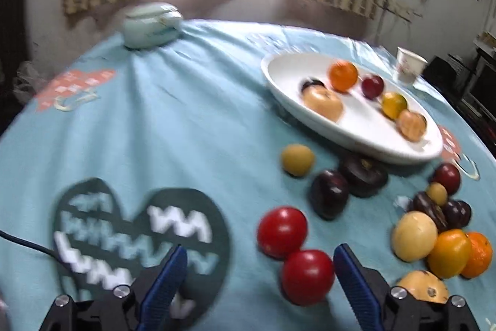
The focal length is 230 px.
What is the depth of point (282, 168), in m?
0.193
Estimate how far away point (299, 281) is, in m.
0.110
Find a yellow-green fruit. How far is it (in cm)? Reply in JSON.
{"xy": [296, 157], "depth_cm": 17.9}
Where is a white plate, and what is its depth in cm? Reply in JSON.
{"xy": [362, 129], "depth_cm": 24.4}
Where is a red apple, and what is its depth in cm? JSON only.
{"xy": [373, 85], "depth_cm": 28.7}
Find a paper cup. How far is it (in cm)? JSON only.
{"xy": [410, 65], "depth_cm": 37.4}
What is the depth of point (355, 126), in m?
0.245
